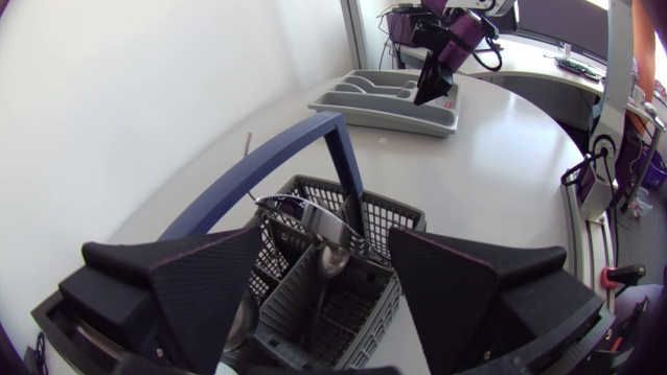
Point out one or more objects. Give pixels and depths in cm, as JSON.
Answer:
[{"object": "blue handle", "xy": [298, 135], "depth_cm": 13.8}, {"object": "basket", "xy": [401, 217], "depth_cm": 22.3}, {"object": "spoon", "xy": [332, 260], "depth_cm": 19.1}]

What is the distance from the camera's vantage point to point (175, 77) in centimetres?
49.9

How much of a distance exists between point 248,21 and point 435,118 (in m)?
0.679

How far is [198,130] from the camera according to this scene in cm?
61.6

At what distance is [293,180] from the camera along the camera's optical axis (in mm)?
261

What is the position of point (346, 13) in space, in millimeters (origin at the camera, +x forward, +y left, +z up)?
(719, -57, 657)

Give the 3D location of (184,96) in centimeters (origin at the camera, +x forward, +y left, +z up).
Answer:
(54.5, 42.6, 25.5)

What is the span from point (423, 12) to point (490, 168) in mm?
1132

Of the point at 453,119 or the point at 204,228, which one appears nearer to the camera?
the point at 204,228

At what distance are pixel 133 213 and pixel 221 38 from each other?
0.591 m

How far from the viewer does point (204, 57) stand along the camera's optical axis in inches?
21.78

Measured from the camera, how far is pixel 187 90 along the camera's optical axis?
54.6 centimetres

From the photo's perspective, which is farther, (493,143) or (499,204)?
(493,143)

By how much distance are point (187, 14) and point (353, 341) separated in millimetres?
798

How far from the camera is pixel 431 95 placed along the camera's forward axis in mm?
354

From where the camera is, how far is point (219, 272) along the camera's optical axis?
67 mm

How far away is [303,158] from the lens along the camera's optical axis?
0.500 meters

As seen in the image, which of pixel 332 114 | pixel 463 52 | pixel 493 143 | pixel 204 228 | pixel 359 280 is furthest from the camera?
pixel 493 143
